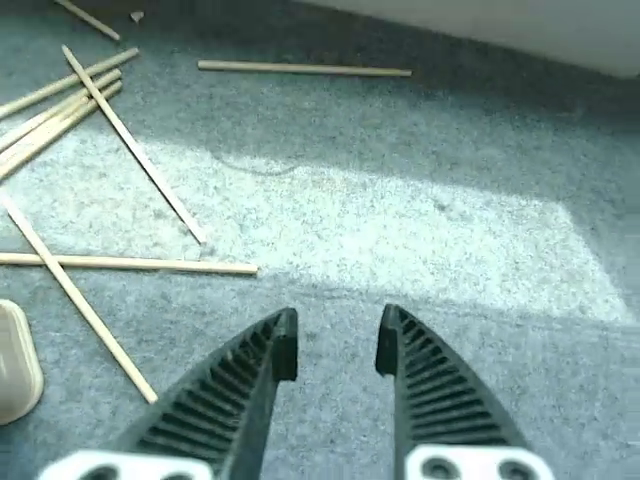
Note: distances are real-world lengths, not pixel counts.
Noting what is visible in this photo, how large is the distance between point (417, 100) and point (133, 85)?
23.8cm

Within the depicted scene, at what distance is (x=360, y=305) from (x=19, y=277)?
0.704 feet

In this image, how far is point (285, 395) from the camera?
0.28 m

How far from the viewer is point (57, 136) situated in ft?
1.04

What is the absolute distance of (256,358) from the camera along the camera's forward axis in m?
0.11

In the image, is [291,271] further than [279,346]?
Yes

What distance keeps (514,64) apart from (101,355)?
44.7 cm

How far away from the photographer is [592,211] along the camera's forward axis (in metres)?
0.40

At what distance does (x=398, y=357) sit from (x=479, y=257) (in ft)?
0.87

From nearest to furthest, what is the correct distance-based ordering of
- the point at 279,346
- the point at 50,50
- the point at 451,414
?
the point at 451,414 → the point at 279,346 → the point at 50,50

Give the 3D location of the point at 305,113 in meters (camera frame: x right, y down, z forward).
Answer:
(-0.021, -0.106, 0.374)

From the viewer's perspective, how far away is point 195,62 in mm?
372

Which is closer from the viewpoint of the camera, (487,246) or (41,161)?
(41,161)

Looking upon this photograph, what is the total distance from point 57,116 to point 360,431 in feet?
0.98

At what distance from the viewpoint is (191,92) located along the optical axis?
35.9 centimetres

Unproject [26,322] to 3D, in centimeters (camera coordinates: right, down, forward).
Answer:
(-17.8, 4.8, 26.5)

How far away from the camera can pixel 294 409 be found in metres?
0.28

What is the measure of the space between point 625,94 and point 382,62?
0.27 meters

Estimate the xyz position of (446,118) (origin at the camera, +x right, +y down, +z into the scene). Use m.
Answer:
(0.104, -0.110, 0.406)

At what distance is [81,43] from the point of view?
0.36 metres

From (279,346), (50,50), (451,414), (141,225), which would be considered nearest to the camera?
(451,414)

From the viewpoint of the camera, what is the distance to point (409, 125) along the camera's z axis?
393 mm

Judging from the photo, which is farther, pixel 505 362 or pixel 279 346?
pixel 505 362
